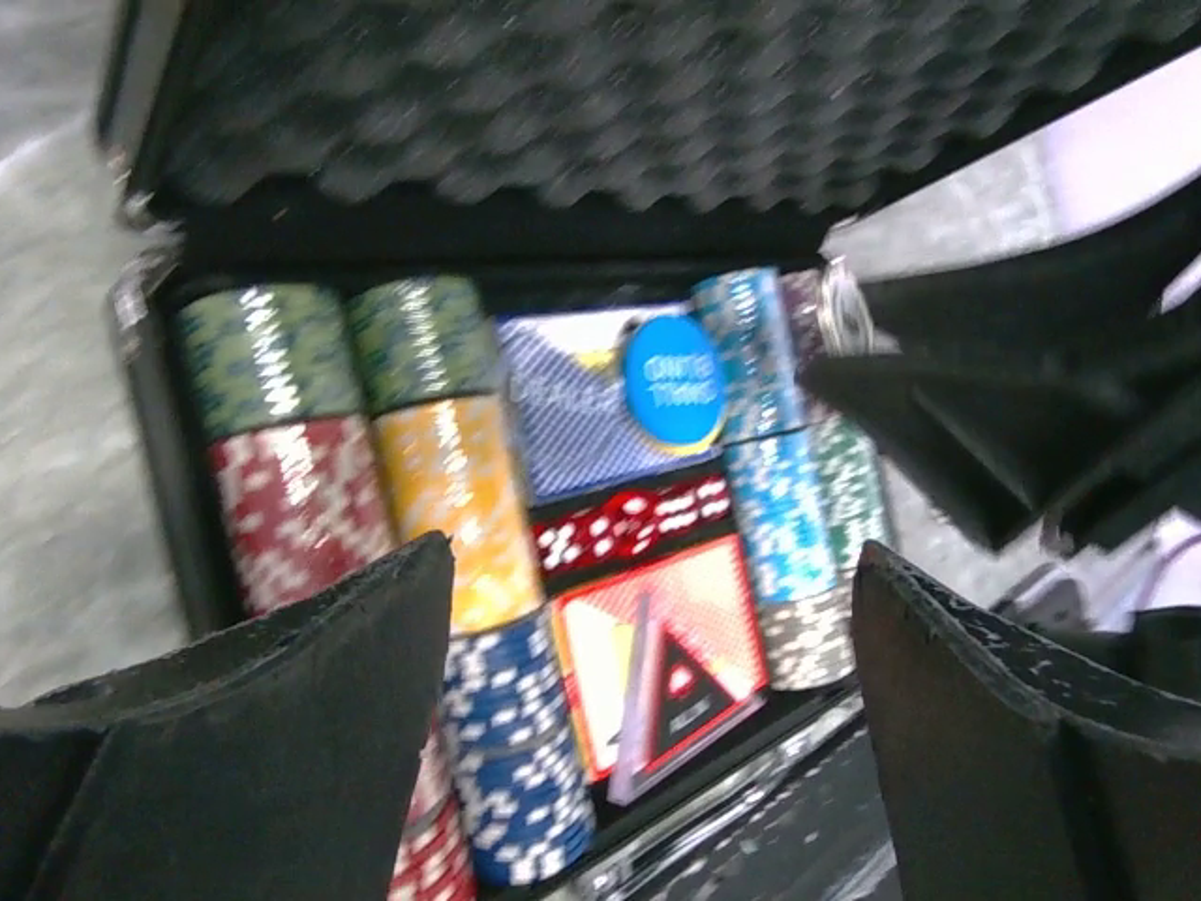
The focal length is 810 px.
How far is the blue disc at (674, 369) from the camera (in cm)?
30.6
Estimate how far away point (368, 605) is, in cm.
10.6
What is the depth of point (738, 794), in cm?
35.7
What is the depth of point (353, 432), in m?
0.217
